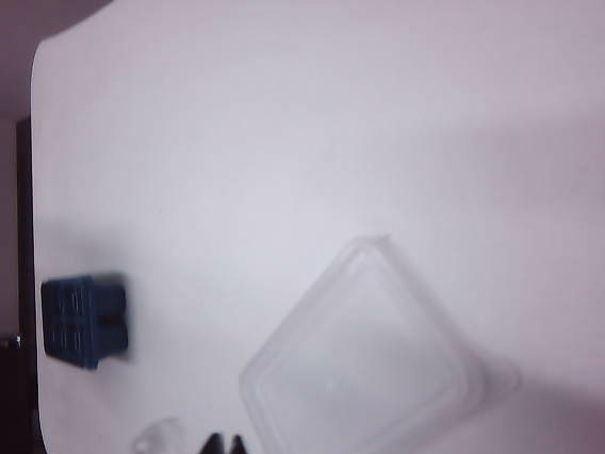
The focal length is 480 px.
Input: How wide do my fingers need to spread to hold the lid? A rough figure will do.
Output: Side to side, the width of the lid is about 3 in.
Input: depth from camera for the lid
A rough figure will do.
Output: From where the picture was taken, the lid is about 7 in away.
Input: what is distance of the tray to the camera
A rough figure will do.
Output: The range from the camera to the tray is 14 in.
